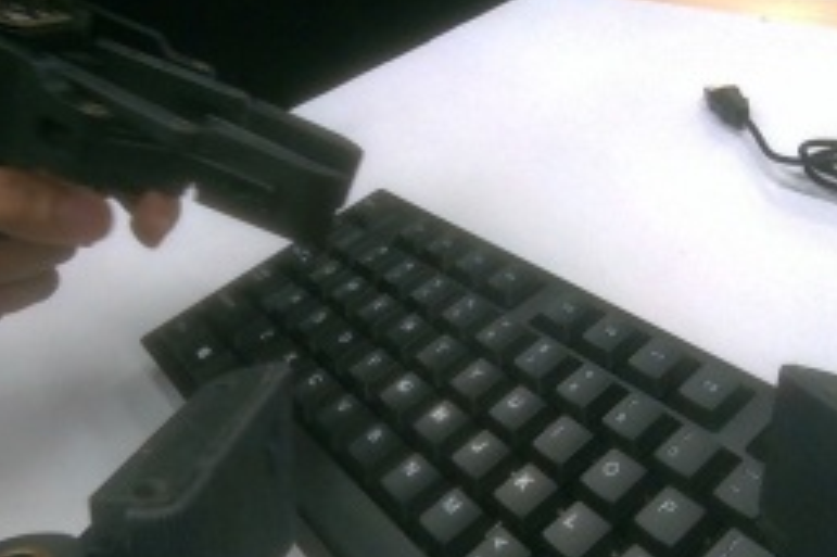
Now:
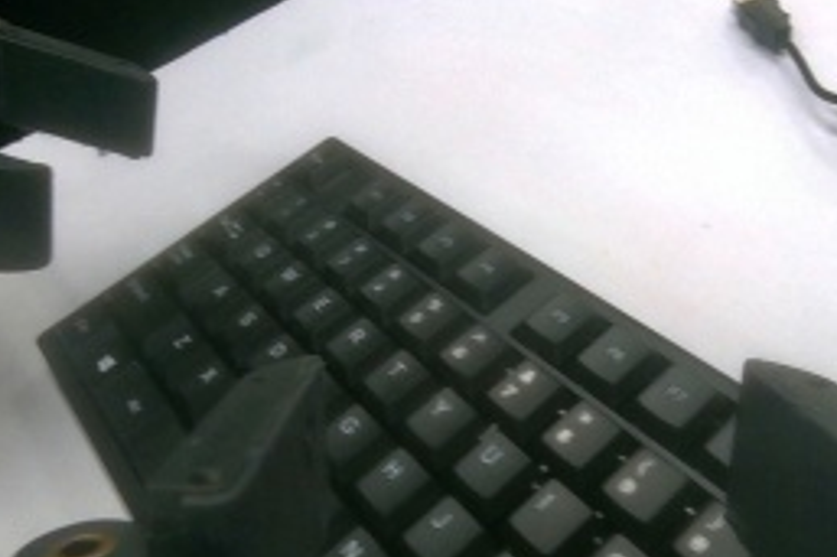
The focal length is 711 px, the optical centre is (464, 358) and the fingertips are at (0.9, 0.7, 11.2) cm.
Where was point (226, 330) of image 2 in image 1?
[301, 326]
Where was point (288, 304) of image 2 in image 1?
[352, 306]
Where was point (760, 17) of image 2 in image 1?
[725, 102]
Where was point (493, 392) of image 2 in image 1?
[518, 360]
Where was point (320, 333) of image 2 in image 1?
[379, 326]
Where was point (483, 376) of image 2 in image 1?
[510, 349]
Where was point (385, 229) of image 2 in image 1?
[428, 252]
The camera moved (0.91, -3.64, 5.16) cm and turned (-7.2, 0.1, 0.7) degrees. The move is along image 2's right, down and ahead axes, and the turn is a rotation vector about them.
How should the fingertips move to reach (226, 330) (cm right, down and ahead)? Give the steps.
In image 1: (301, 326)
Lens distortion: small
With the camera's turn undone = (301, 326) rotated by (7.2, -0.1, -0.7) degrees = (297, 237)
Shift in y = 237 - 330 = -93 px
Pixels from centre = 237 - 358 = -121 px
Depth = (focal length × move down - pixels from centre × move ahead) / shift = (711 × (-3.64) - (-121) × 5.16) / (-93) = (-2588.04 - (-624.36)) / (-93) = -1963.68 / (-93) = 21.1 cm
Right of the camera = (x - centre x) × depth / focal length = (226 - 464) × 21.1 / 711 = -7.1 cm
Down from the camera = (y - centre y) × depth / focal length = (330 - 358) × 21.1 / 711 = -0.8 cm
From the fingertips = (right, down, depth) - fingertips = (-7.1, -0.8, 21.1) - (0.9, 0.7, 11.2) = (-8.0, -1.5, 9.9) cm
Between the fingers? no
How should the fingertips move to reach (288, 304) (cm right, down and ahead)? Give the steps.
In image 1: (352, 306)
Lens distortion: small
With the camera's turn undone = (352, 306) rotated by (7.2, -0.1, -0.7) degrees = (348, 216)
Shift in y = 216 - 304 = -88 px
Pixels from centre = 216 - 358 = -142 px
Depth = (focal length × move down - pixels from centre × move ahead) / shift = (711 × (-3.64) - (-142) × 5.16) / (-88) = (-2588.04 - (-732.72)) / (-88) = -1855.32 / (-88) = 21.1 cm
Right of the camera = (x - centre x) × depth / focal length = (288 - 464) × 21.1 / 711 = -5.2 cm
Down from the camera = (y - centre y) × depth / focal length = (304 - 358) × 21.1 / 711 = -1.6 cm
From the fingertips = (right, down, depth) - fingertips = (-5.2, -1.6, 21.1) - (0.9, 0.7, 11.2) = (-6.1, -2.3, 9.9) cm
Between the fingers? no
